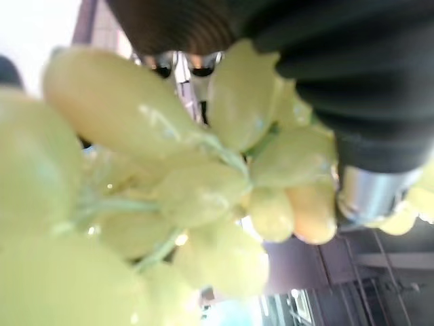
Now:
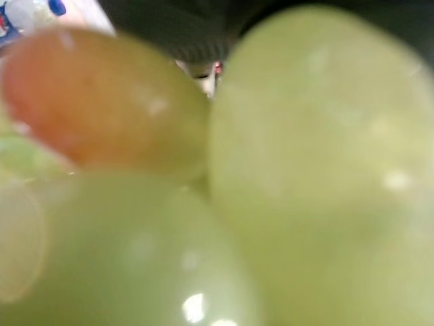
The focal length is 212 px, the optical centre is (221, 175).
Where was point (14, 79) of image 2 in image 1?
out of view
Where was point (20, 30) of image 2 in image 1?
out of view
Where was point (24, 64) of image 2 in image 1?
out of view
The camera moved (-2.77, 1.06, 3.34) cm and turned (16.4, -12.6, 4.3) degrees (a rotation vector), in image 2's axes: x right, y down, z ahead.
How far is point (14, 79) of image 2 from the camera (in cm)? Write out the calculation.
Same point in image 1: out of view, so can't triangulate
Estimated depth ≈ 7.2 cm
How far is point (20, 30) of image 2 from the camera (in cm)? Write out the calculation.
Same point in image 1: out of view, so can't triangulate
Estimated depth ≈ 41.4 cm
